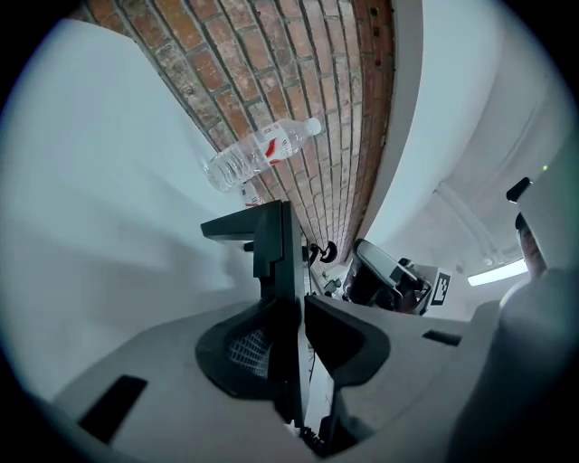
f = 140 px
How far is the black telephone handset at [276, 262] from me, looking through this camera?
About 10.6cm.
what depth is the spot at [402, 145] at
About 44.4cm.
distance from camera to the spot at [402, 194]?
About 84.8cm.
Estimate the distance between the camera and the spot at [395, 287].
About 15.1cm.
From where the camera stands, is the spot at [188, 190] or the spot at [242, 191] closer?
The spot at [188, 190].
